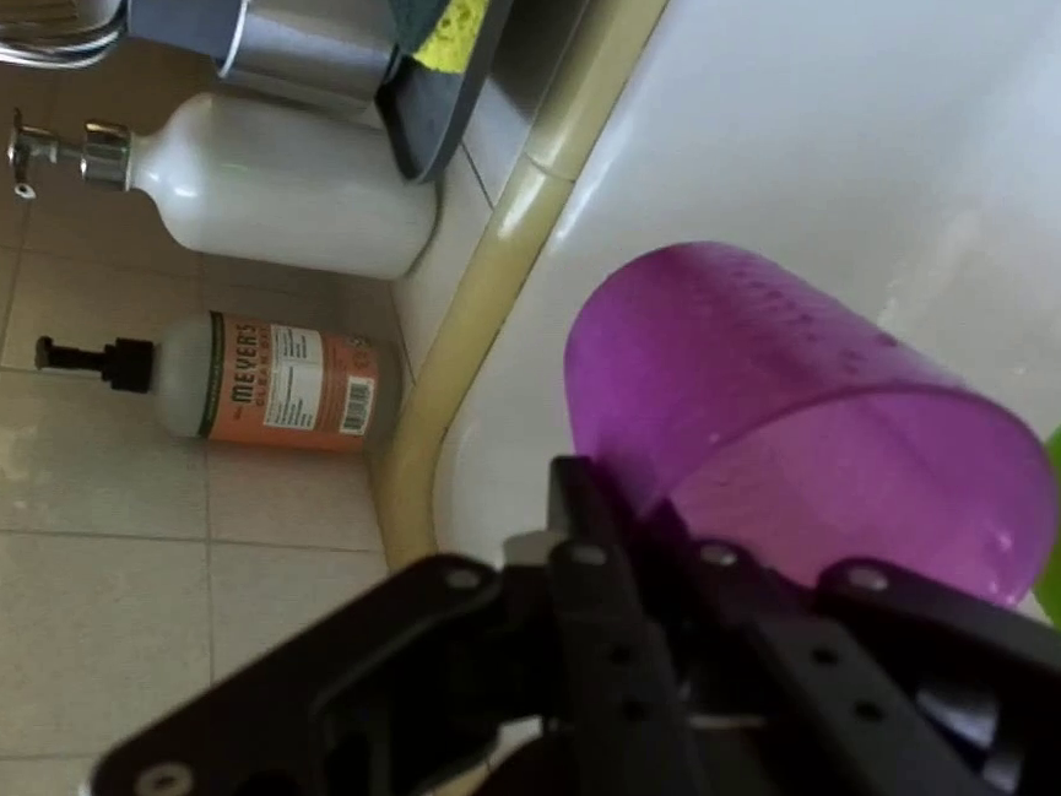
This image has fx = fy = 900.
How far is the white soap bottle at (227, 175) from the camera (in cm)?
42.4
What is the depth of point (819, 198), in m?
0.392
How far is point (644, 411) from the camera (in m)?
0.148
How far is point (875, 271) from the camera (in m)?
0.418
